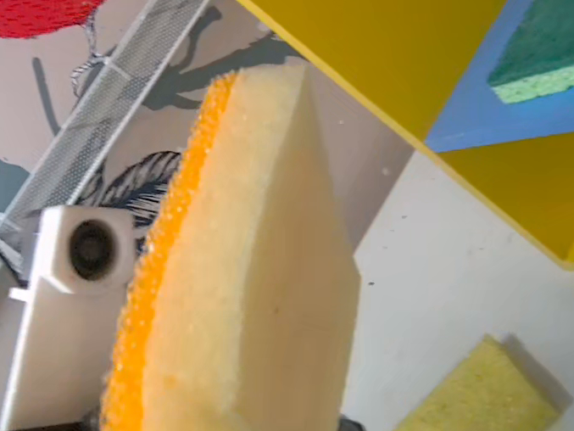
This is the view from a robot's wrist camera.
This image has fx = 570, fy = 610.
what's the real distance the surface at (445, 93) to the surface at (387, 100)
0.042 metres
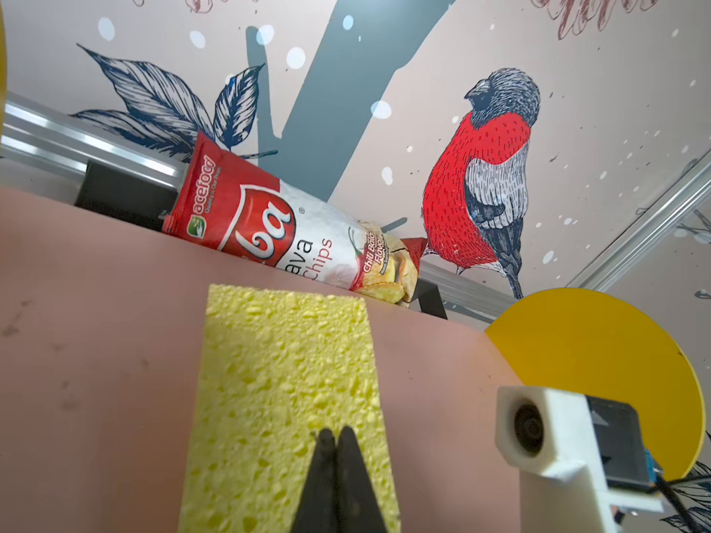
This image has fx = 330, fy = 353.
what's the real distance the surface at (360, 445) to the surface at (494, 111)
0.416 metres
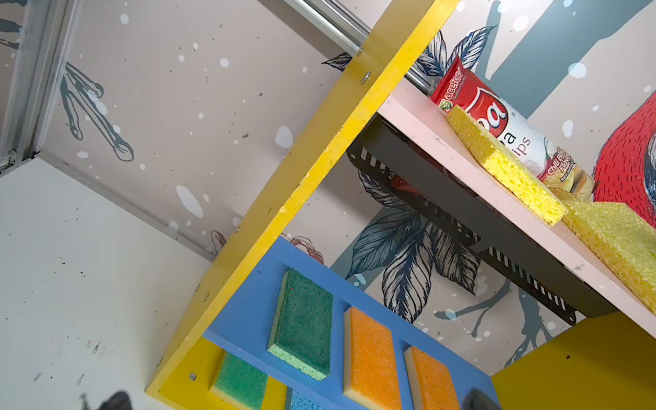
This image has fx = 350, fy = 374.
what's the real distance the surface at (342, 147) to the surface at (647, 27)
0.496 metres
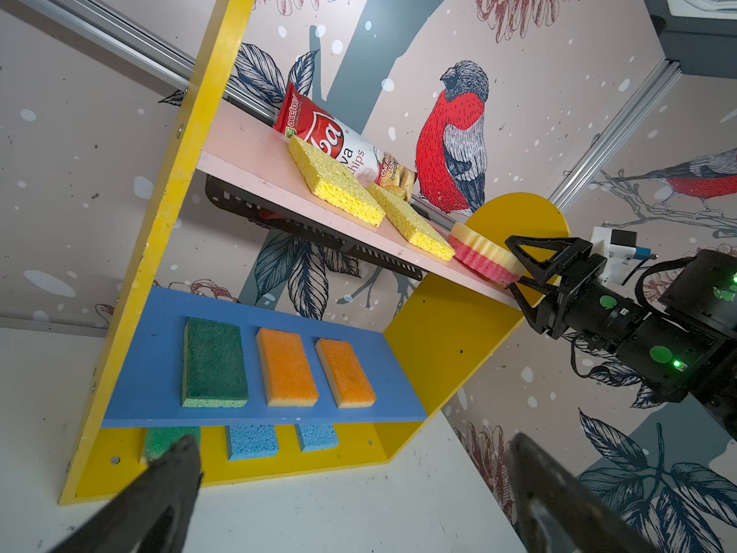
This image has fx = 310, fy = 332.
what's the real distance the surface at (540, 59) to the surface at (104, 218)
0.811 metres
